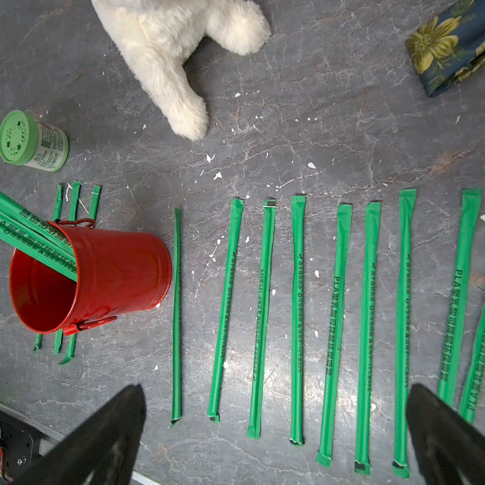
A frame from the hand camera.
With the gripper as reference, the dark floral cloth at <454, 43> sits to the right.
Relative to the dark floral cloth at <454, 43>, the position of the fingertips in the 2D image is lower.
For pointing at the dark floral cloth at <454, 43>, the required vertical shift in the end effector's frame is up.
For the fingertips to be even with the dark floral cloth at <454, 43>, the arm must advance 20.9 cm.
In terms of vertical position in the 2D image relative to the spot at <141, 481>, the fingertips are further up.
